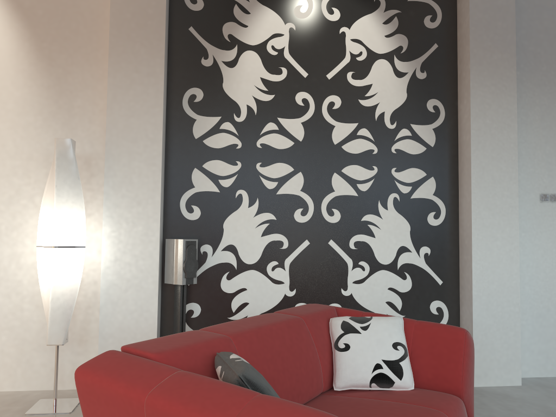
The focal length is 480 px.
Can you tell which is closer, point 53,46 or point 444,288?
point 53,46

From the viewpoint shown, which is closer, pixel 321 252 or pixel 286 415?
pixel 286 415

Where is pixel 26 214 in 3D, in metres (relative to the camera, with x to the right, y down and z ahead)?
(-1.86, 0.05, 3.56)

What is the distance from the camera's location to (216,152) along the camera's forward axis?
3766 millimetres

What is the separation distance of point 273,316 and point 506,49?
302 cm

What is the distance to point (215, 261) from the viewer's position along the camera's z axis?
3717 millimetres

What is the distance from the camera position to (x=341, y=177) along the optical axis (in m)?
3.88

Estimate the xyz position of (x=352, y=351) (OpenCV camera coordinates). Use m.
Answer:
(0.38, 0.72, 2.44)

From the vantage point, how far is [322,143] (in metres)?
3.88

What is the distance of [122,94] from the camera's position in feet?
11.5

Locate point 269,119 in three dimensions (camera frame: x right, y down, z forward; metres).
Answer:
(-0.07, -0.71, 3.83)

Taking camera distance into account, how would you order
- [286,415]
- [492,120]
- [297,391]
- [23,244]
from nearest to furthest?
1. [286,415]
2. [297,391]
3. [23,244]
4. [492,120]

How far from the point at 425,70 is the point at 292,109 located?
1.19m

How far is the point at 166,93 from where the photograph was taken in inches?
147

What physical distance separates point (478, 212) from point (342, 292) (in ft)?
4.10

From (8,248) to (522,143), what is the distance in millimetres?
4192

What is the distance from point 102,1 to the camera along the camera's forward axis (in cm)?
372

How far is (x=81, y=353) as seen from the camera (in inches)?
140

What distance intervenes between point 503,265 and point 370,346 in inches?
75.0

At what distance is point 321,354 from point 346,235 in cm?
155

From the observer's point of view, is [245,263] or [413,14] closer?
[245,263]

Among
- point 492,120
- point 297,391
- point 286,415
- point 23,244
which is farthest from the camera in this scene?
point 492,120

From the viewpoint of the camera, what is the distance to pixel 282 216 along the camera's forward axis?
3804 millimetres
